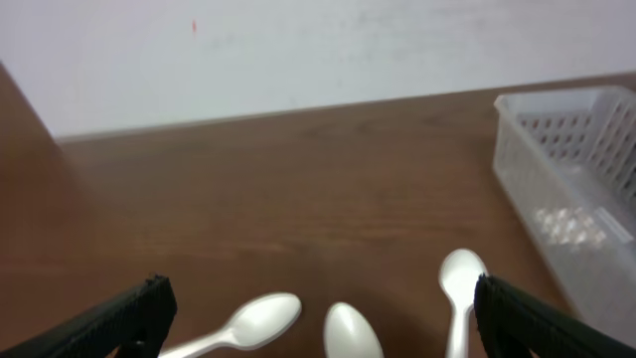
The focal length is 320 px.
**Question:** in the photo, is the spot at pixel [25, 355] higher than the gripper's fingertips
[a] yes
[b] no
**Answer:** b

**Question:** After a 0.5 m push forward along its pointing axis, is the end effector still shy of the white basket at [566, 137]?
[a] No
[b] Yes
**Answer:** a

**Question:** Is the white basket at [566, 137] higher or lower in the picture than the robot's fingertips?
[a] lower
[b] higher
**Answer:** b

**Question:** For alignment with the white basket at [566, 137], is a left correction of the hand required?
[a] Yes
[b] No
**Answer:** b

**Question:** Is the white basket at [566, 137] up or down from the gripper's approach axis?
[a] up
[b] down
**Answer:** b

